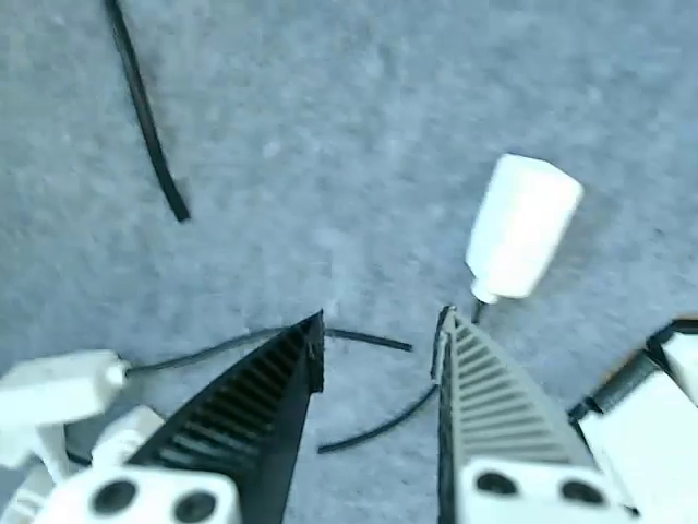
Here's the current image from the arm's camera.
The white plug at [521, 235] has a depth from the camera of 0.176 meters.
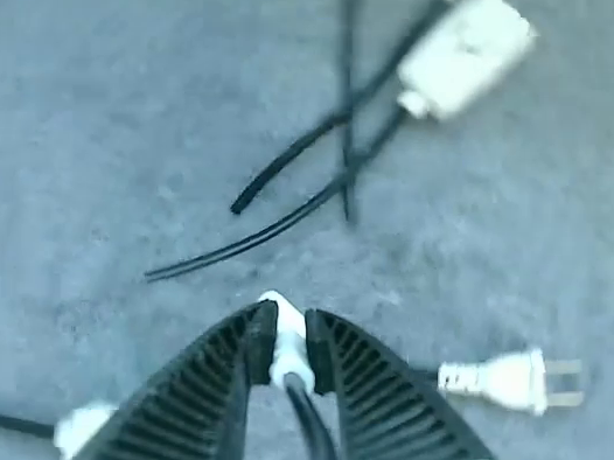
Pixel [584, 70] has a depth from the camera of 0.225 meters.
